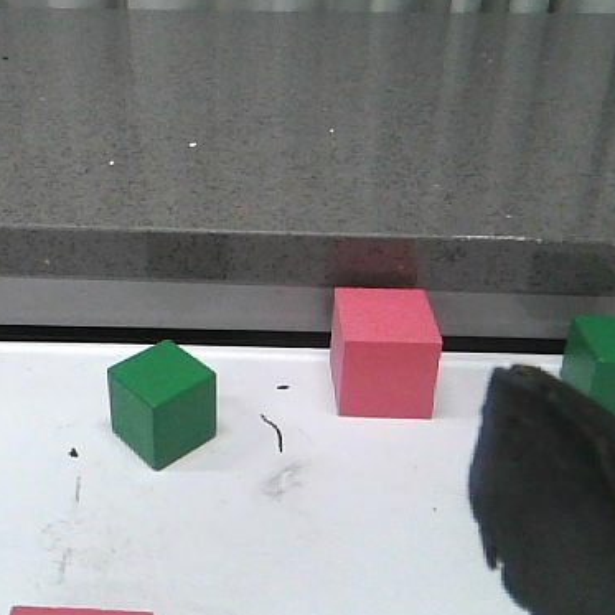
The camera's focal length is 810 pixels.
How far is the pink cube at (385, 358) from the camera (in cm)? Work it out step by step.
Physical size ≈ 8.2 cm
Endpoints: (384, 415), (387, 288)
Size in pixels = √((387 − 384)² + (415 − 288)²) = 127 px
Depth = focal length × physical size ÷ size in pixels = 810 × 8.2 ÷ 127 = 52.3 cm
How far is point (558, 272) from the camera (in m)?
0.542
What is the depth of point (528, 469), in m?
0.089
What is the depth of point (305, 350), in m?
0.581
